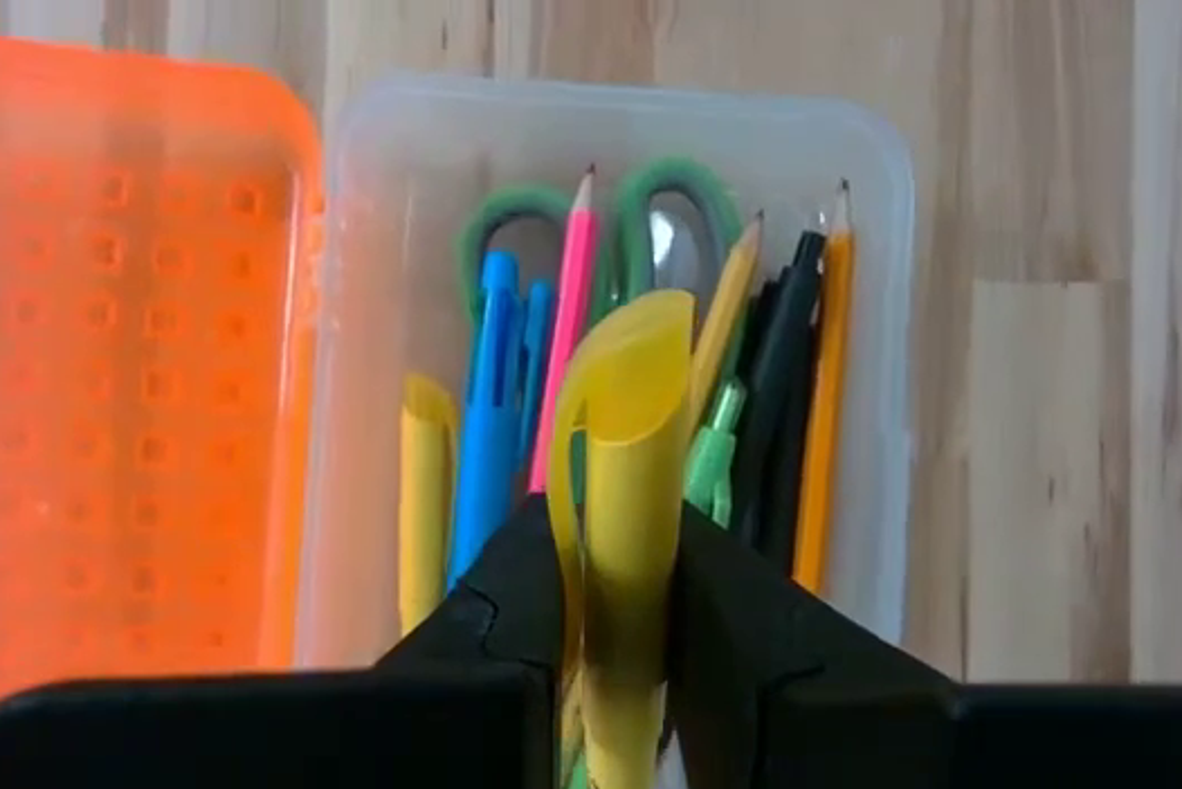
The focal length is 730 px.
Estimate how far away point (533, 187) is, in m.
0.19
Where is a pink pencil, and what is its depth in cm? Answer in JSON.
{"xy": [583, 225], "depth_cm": 17.8}
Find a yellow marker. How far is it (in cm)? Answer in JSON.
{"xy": [628, 374], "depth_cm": 8.1}
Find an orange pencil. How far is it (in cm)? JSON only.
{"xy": [837, 291], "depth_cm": 18.2}
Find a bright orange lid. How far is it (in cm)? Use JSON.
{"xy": [77, 187], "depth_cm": 18.7}
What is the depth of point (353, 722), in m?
0.03
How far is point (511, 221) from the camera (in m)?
0.19
